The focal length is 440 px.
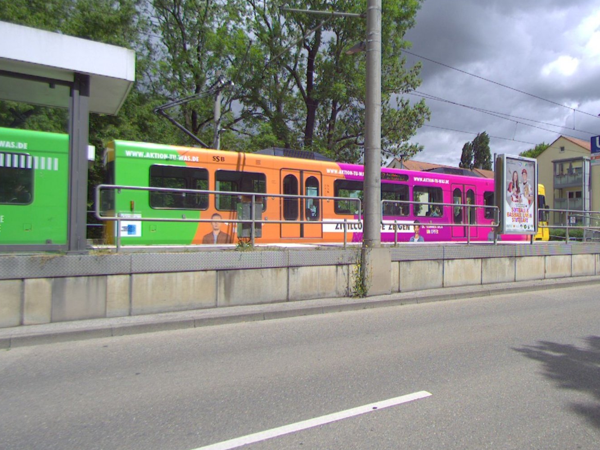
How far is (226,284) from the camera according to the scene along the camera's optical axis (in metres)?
7.05

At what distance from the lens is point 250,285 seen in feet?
23.6

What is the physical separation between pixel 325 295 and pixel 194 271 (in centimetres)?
232

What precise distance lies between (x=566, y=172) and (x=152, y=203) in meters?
47.2

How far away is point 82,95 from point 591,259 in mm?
12775

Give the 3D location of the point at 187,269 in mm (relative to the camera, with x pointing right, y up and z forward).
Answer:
(-1634, -636, 6773)

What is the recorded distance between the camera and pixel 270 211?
13390 millimetres

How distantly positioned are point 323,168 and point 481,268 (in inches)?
246

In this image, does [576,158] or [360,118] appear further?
[576,158]

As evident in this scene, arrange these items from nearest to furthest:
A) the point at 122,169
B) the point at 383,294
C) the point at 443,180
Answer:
the point at 383,294, the point at 122,169, the point at 443,180

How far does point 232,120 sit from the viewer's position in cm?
3240

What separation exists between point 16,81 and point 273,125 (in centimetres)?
1363

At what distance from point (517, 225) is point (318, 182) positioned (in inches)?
243

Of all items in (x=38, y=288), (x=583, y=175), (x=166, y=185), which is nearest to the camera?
(x=38, y=288)

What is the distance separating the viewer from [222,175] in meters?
15.3

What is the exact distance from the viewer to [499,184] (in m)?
10.1

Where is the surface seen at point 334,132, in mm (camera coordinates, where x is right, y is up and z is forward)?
(2071, 5306, 26454)

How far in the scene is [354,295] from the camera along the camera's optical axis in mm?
7955

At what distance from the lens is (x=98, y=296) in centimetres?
627

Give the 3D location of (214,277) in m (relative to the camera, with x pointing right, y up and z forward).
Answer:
(-1.30, -0.78, 6.98)

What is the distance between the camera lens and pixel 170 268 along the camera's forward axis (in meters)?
6.70

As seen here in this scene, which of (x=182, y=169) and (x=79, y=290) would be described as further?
(x=182, y=169)

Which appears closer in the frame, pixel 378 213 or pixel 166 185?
pixel 166 185
